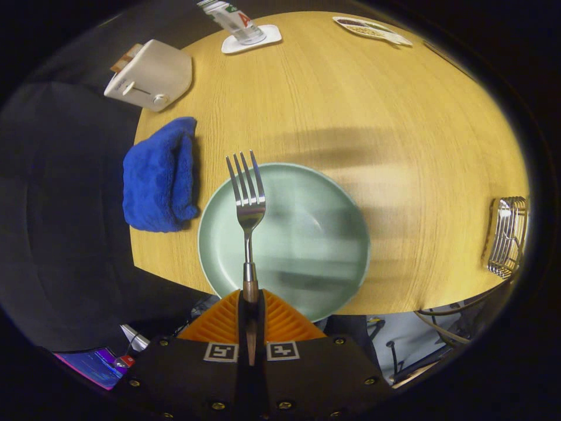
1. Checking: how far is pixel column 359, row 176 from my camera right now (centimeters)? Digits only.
19
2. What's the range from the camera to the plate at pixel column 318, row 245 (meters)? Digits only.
0.20
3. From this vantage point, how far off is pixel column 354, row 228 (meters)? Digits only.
0.18
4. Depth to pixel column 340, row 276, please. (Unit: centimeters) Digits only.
18
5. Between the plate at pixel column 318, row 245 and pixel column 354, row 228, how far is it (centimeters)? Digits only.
5
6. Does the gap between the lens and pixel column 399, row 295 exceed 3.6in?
yes
